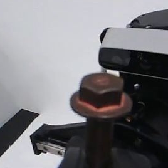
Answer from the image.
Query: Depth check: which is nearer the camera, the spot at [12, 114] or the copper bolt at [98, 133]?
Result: That would be the copper bolt at [98, 133].
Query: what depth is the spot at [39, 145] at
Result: 9.5 inches.
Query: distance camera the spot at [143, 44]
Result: I'd say 7.6 inches.
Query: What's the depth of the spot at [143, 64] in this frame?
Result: Around 7.9 inches.
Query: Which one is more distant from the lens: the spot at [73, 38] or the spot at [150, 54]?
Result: It's the spot at [73, 38].
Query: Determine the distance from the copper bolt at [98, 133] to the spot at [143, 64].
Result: About 4.6 inches apart.
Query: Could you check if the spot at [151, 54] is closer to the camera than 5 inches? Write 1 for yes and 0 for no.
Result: 0
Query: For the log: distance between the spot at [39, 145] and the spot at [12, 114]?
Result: 23.2 inches
